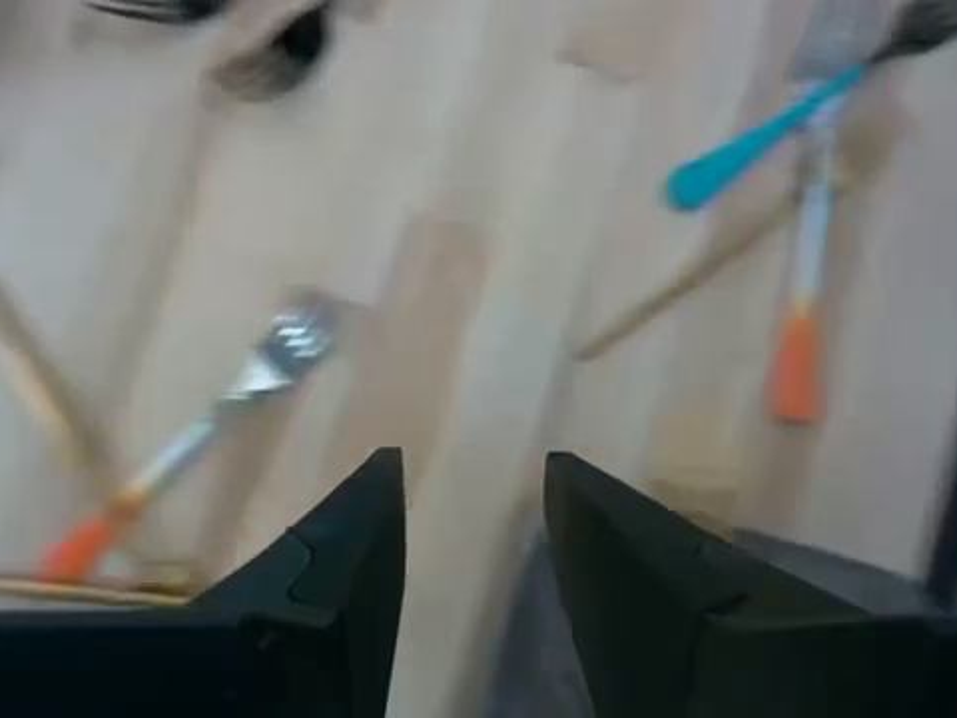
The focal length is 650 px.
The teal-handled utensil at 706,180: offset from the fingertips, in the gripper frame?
right: 124 millimeters; up: 34 millimeters; forward: 216 millimeters

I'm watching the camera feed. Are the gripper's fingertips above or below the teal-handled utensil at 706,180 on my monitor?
below

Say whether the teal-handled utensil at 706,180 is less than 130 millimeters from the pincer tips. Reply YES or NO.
NO

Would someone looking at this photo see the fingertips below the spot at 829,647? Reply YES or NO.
NO

